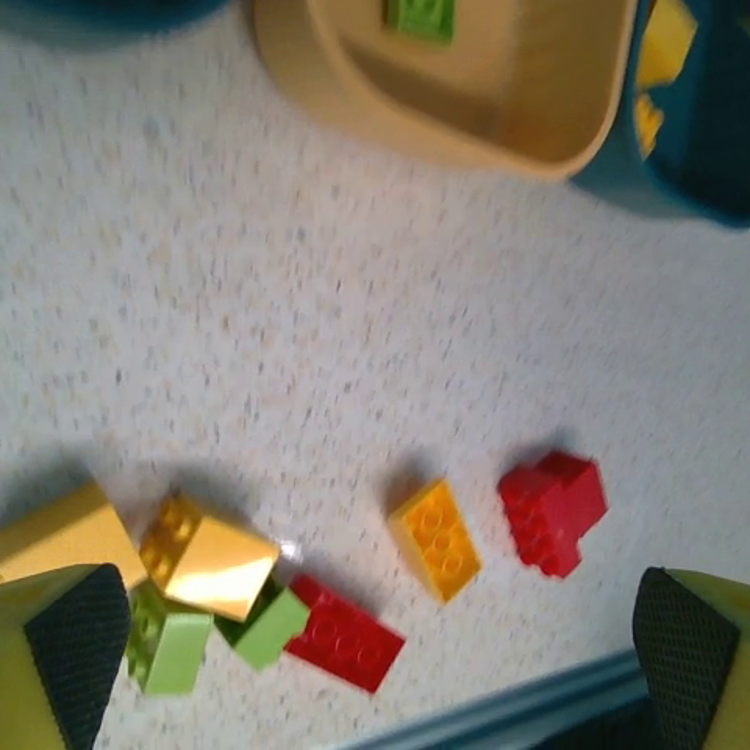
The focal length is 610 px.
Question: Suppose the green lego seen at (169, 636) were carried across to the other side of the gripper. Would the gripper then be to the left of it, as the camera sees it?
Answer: yes

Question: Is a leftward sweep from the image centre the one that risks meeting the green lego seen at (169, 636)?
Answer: yes

